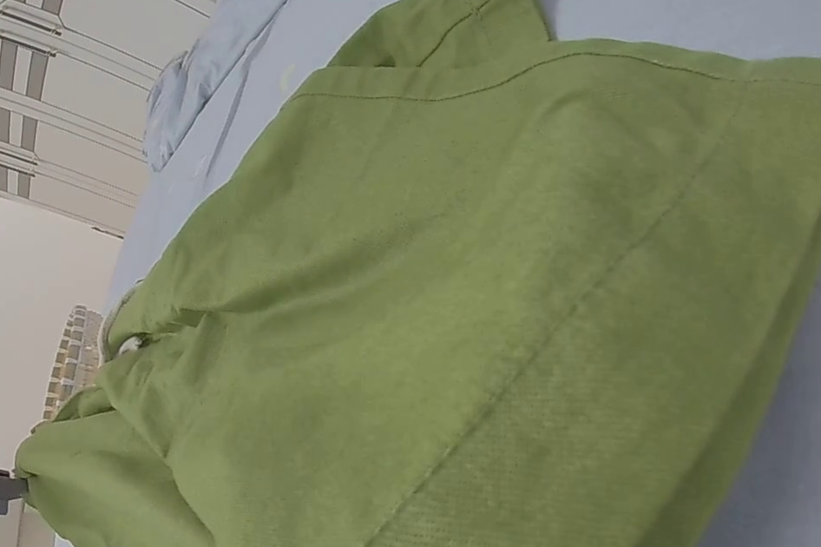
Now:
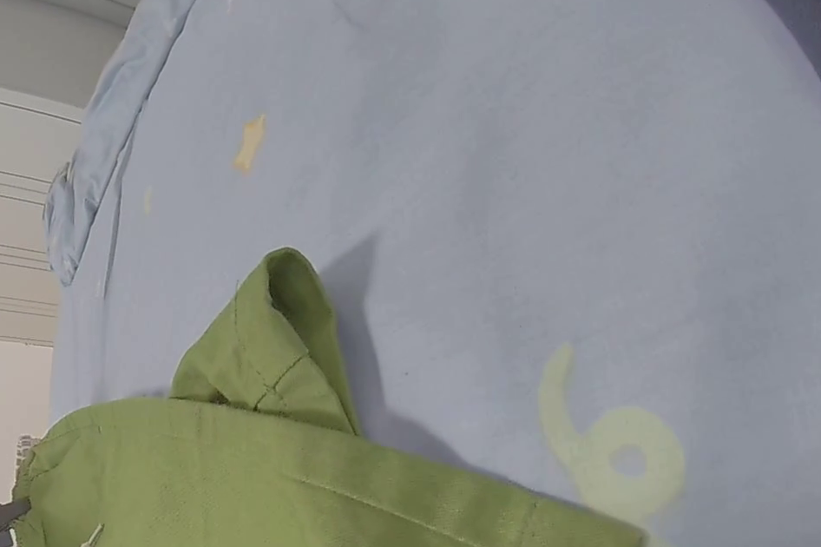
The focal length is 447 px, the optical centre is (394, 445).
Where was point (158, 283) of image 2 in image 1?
hidden
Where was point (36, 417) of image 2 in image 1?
[91, 301]
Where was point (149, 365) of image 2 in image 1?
hidden
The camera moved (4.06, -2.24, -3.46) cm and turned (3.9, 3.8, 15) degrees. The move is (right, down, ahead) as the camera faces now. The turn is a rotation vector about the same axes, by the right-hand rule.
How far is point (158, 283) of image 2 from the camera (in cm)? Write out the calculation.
Match in image 1: hidden, so can't triangulate
Depth ≈ 27.3 cm
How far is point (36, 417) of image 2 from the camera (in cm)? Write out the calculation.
Match in image 1: (91, 301)
Lens distortion: too large to triangulate
Depth ≈ 220.8 cm
